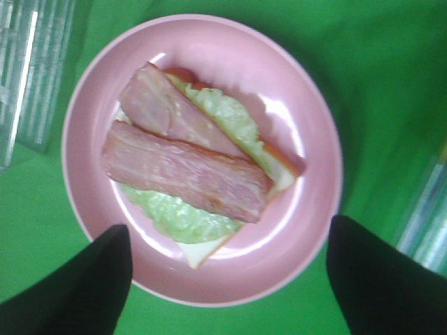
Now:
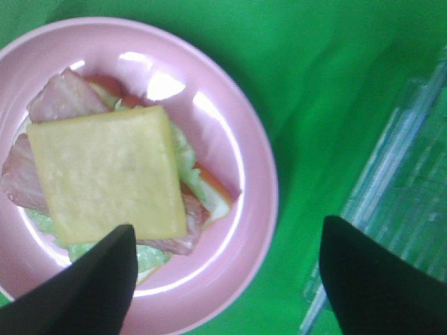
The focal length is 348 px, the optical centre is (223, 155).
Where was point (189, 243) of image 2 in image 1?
[256, 212]
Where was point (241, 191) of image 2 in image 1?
[306, 164]
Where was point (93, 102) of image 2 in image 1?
[169, 88]
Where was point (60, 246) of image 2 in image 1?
[146, 215]
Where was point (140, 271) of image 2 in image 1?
[215, 239]
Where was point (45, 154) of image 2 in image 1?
[133, 135]
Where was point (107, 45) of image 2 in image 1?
[178, 37]
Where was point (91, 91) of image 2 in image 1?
[167, 79]
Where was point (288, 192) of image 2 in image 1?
[356, 165]
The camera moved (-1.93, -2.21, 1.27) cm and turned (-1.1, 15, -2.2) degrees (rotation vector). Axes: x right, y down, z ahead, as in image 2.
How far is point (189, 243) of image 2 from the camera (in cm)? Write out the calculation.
Match in image 1: (256, 212)
Lens distortion: small
Without the rotation = (256, 212) rotated by (1.1, -15, 2.2) degrees = (162, 205)
Shift in y = 205 - 243 = -38 px
Pixels from centre = 205 - 155 = 50 px
Depth = (focal length * move down - pixels from centre * move ahead) / shift = (348 * (-2.21) - 50 * 1.27) / (-38) = (-769.08 - 63.5) / (-38) = -832.58 / (-38) = 21.9 cm
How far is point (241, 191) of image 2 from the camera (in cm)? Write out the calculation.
Match in image 1: (306, 164)
Lens distortion: small
Without the rotation = (306, 164) rotated by (1.1, -15, 2.2) degrees = (213, 158)
Shift in y = 158 - 191 = -33 px
Pixels from centre = 158 - 155 = 3 px
Depth = (focal length * move down - pixels from centre * move ahead) / shift = (348 * (-2.21) - 3 * 1.27) / (-33) = (-769.08 - 3.81) / (-33) = -772.89 / (-33) = 23.4 cm
